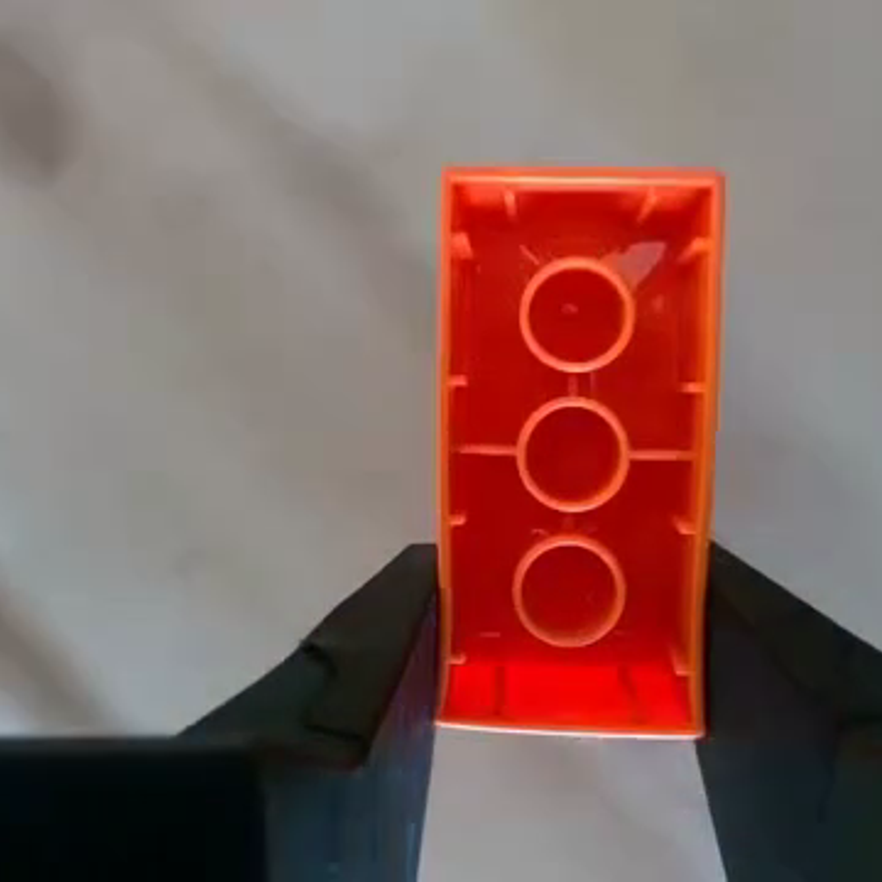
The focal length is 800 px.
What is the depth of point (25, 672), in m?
0.15
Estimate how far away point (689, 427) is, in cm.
9.0
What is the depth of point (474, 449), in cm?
9.1
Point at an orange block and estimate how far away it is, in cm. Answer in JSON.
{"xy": [576, 454], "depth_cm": 9.2}
